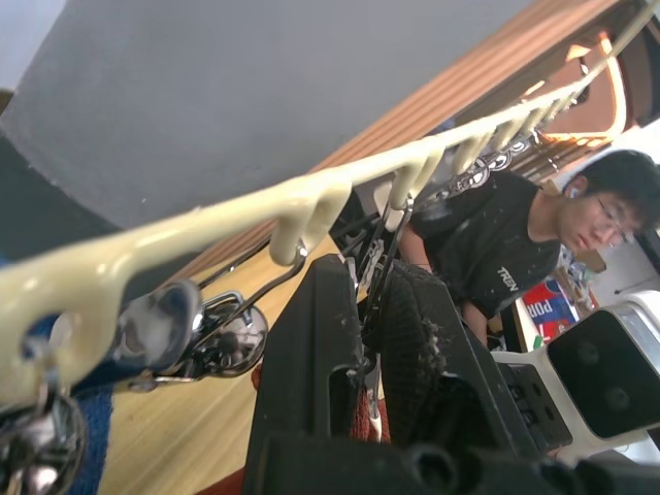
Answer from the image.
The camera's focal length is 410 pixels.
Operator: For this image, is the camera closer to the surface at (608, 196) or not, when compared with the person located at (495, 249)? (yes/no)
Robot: Yes
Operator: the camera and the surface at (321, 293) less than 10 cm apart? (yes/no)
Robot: Yes
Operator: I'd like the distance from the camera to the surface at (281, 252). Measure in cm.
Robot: The camera is 8.1 cm from the surface at (281, 252).
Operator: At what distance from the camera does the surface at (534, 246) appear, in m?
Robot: About 1.025 m from the camera.
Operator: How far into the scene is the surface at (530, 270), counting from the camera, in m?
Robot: That's 1.045 m.
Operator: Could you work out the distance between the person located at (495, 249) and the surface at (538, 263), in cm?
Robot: ~11.5 cm
